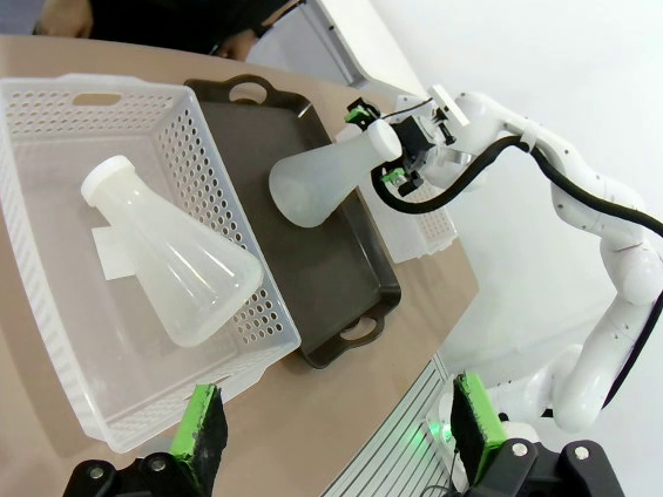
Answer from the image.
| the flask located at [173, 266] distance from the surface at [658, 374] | 172.4 cm |
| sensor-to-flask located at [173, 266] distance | 33.0 cm |
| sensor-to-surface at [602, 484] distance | 7.3 cm |
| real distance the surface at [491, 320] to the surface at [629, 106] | 103.7 cm |
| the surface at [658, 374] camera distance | 123.5 cm |
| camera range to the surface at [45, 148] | 32.8 cm |
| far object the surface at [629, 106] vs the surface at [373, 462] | the surface at [629, 106] |
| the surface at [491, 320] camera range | 164.7 cm |
